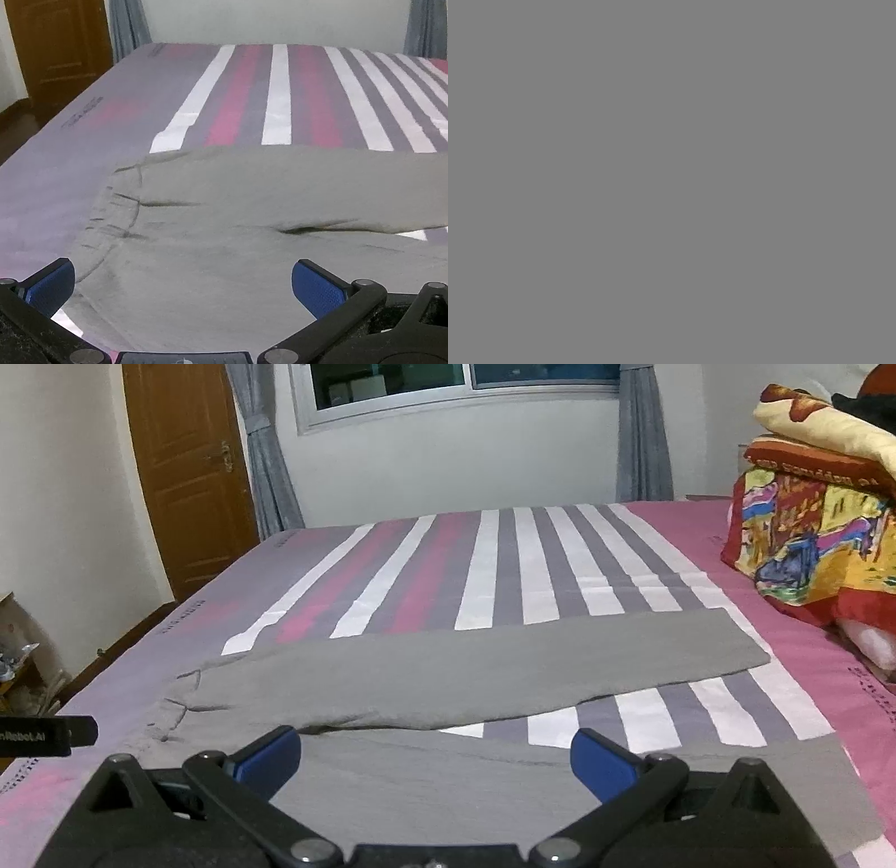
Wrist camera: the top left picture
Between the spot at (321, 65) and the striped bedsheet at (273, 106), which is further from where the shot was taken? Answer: The spot at (321, 65)
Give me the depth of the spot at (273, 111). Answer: Approximately 73.4 cm
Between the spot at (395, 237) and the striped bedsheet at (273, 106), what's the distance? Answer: Approximately 44.8 cm
